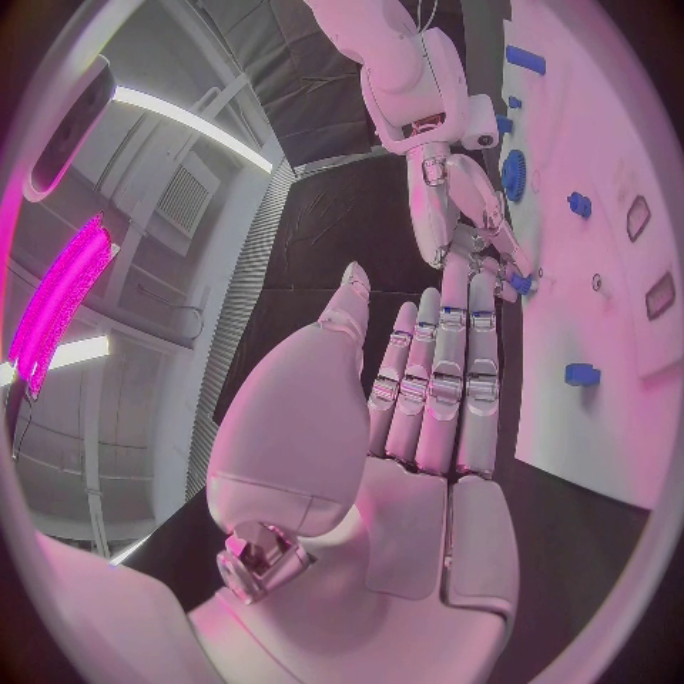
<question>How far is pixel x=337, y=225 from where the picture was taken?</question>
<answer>About 979 millimetres</answer>
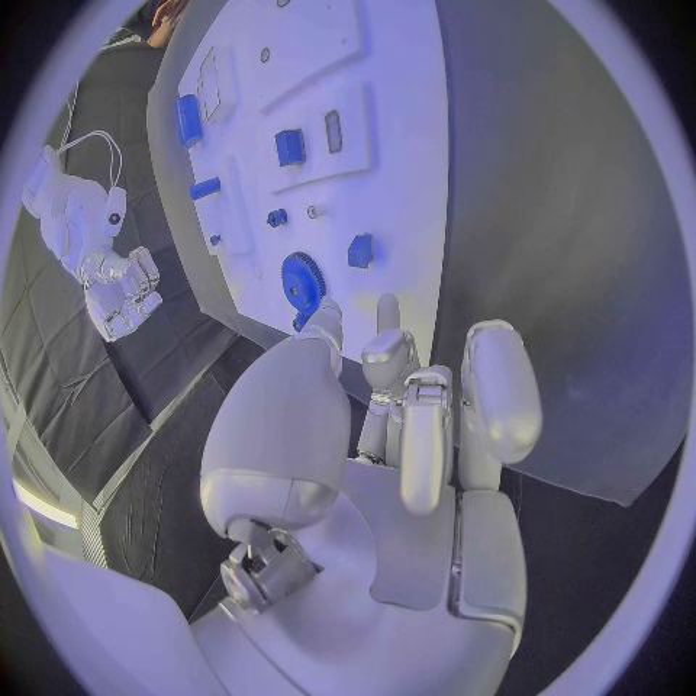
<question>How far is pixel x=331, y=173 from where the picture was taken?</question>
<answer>About 124 millimetres</answer>
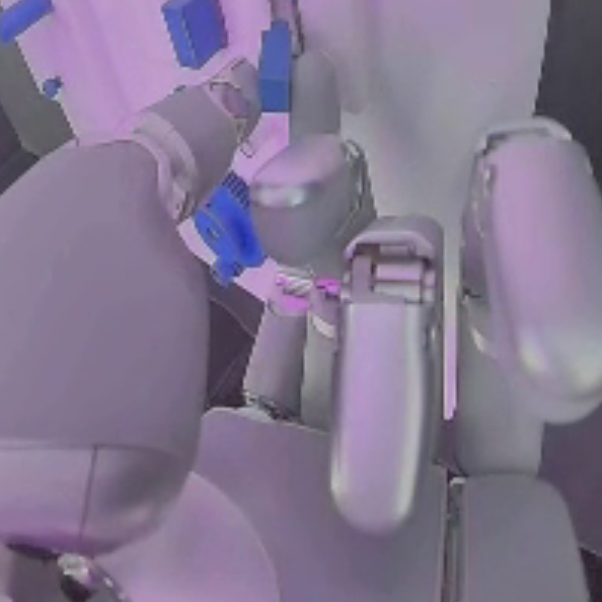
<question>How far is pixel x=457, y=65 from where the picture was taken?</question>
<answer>About 104 millimetres</answer>
